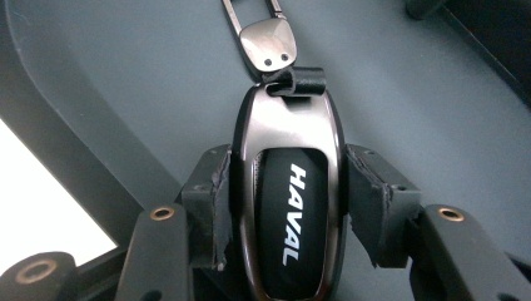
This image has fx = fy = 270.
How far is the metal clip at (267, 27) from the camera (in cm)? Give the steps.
Real size ≈ 2.0 cm
Edges: (239, 39), (285, 20)
Size in the image = sqrt((285 - 239)^2 + (39 - 20)^2) = 50 px
Distance from the camera = focal length * real size / size in the image = 270 * 2.0 / 50 = 10.8 cm
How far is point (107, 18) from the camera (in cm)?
11.3
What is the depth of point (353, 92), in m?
0.11
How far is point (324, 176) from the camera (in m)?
0.09
